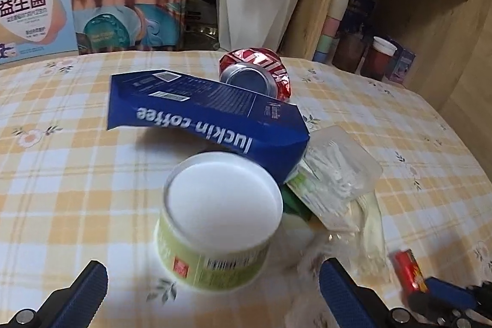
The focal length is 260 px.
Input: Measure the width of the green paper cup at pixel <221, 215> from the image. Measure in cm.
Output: 6.5
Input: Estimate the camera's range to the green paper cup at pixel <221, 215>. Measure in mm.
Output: 147
